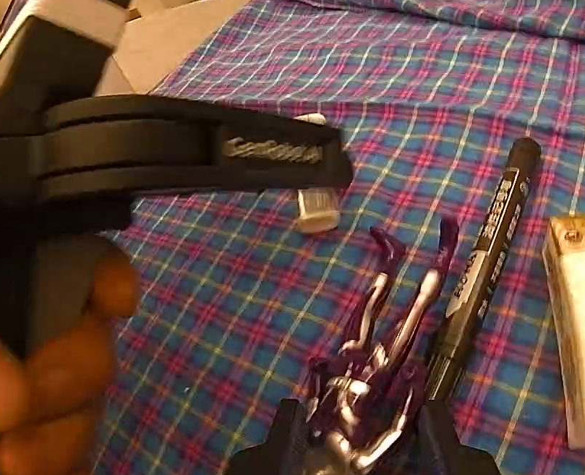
larger camera distance the marker @ (487, 256) or the point at (379, 91): The point at (379, 91)
larger camera distance the point at (190, 466) or the point at (318, 103): The point at (318, 103)
larger camera distance the point at (19, 165) or the point at (242, 437): The point at (242, 437)
